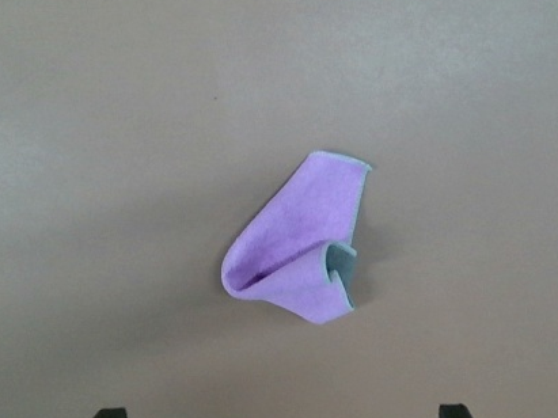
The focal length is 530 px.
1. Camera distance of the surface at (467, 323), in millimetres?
520 mm.
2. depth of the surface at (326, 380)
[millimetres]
546 mm.
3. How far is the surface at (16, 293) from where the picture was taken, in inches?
22.0 in.
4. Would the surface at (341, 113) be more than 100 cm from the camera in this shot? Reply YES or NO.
NO.
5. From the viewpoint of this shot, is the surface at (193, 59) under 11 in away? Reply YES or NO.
NO.
